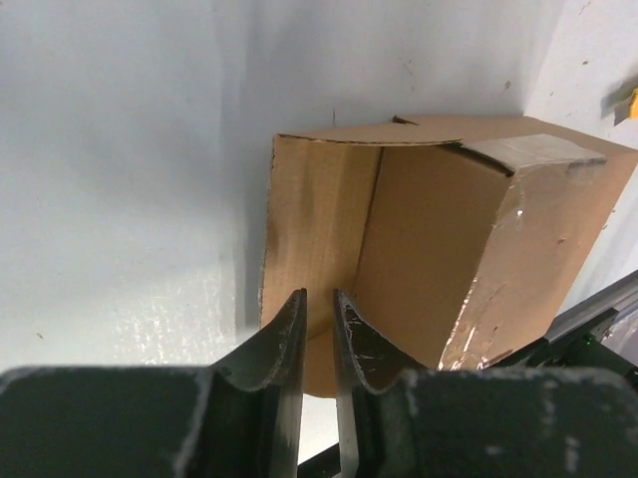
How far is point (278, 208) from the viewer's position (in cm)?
15.3

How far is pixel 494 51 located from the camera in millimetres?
178

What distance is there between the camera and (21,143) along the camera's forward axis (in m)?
0.102

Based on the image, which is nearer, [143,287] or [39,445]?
[39,445]

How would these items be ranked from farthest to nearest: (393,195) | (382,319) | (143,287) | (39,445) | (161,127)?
1. (382,319)
2. (393,195)
3. (143,287)
4. (161,127)
5. (39,445)

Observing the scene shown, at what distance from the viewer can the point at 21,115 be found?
0.326ft

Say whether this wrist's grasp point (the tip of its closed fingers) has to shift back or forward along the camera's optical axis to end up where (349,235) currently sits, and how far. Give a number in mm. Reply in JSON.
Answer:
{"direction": "forward", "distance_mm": 34}

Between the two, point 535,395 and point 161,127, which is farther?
point 161,127

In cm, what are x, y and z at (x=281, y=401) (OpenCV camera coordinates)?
(-0.6, 2.4, 5.8)

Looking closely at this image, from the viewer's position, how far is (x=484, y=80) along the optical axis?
18.4cm

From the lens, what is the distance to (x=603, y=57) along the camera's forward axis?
229 mm

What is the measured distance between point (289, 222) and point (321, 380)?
80 mm

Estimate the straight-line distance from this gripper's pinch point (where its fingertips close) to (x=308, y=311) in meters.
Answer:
0.046

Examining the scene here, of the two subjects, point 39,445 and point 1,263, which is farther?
point 1,263

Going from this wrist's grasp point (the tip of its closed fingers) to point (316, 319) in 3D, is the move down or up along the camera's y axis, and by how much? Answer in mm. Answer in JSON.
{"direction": "down", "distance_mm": 21}

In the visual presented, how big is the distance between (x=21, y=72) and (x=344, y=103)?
9.9cm

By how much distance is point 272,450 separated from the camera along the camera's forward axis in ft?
0.194

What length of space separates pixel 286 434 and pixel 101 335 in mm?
106

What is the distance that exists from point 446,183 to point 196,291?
0.105 meters

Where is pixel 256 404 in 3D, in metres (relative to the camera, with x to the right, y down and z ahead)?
(-0.008, 0.019, 0.045)

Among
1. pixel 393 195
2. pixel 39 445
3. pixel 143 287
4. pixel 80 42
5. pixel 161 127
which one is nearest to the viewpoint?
pixel 39 445

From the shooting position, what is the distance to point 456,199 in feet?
0.464

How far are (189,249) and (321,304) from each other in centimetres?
7.6

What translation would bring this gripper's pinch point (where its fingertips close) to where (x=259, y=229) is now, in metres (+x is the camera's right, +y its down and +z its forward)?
(-0.023, -0.023, 0.008)

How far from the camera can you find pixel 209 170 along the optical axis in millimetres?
134

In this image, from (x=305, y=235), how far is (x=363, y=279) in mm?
46

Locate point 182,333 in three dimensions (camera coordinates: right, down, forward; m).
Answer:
(-0.058, 0.038, 0.161)
